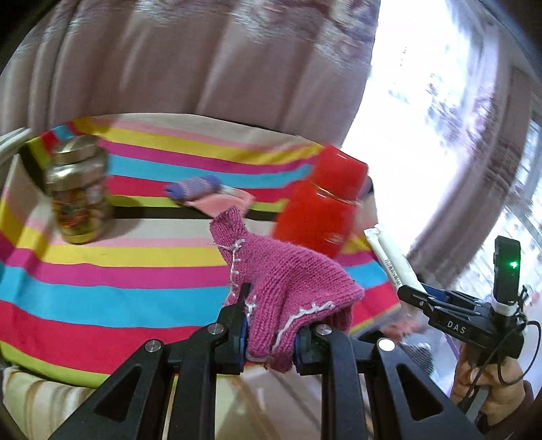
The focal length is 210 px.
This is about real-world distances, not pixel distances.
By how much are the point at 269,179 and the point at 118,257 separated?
18.85 inches

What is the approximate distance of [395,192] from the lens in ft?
3.41

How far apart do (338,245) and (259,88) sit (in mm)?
522

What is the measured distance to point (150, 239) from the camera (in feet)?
1.09

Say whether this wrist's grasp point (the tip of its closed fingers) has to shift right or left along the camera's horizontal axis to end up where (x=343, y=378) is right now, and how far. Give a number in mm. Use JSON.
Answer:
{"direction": "right", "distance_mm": 23}

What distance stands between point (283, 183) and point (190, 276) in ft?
1.39

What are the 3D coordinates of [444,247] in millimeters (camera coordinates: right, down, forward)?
(1503, 126, 1296)

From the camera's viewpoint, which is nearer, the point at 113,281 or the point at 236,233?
the point at 236,233

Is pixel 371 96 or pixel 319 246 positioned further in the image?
pixel 371 96

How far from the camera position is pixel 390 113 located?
0.68 meters

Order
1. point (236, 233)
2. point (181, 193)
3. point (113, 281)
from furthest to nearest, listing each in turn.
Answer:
point (181, 193) > point (113, 281) > point (236, 233)

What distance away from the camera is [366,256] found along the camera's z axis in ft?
1.59

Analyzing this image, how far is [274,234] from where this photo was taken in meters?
0.36

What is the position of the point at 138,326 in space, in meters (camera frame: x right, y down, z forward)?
(-0.166, 0.121, 0.213)

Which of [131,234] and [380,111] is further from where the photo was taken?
[380,111]

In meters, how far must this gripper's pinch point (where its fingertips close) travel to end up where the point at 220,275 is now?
0.21

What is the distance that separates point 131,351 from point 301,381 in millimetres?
200

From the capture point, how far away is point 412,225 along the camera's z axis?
1103 mm

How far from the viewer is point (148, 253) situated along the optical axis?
309 mm

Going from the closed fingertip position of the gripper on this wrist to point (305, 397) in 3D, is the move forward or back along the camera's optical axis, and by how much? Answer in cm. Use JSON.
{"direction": "forward", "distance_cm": 2.1}

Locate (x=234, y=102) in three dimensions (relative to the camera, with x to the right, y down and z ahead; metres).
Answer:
(-0.100, -0.394, 0.539)

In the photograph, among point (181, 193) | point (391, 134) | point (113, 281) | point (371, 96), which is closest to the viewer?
point (113, 281)

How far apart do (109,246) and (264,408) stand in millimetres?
339

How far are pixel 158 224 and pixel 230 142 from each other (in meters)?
0.36

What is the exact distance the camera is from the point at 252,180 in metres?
0.61

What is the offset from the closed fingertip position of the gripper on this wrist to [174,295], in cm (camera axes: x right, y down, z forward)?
(-13.2, 5.6, 13.7)

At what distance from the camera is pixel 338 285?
9.1 centimetres
